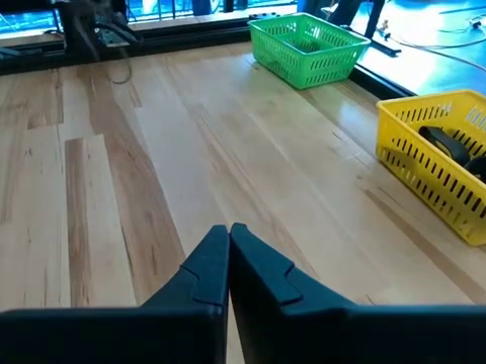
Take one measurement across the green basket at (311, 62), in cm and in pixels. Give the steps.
Actual size ~ 16.1 cm
Edge pixels: (250, 29), (349, 71)
Size in the image = sqrt((349 - 250)**2 + (71 - 29)**2) = 108 px
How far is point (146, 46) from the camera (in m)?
0.562
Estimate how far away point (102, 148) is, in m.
0.366
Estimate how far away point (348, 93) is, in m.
0.452
